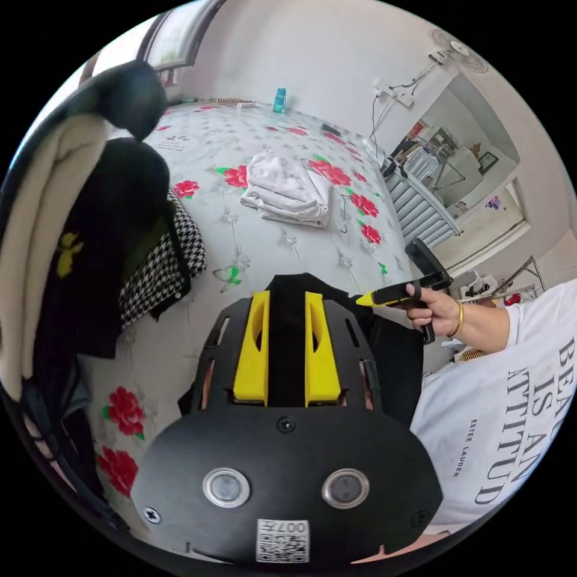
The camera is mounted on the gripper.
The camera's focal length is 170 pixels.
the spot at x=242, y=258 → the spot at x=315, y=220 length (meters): 0.18
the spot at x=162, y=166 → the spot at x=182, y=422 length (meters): 0.22
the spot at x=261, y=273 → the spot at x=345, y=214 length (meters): 0.32
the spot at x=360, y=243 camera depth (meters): 0.40
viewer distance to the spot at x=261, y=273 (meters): 0.28
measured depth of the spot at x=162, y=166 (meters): 0.12
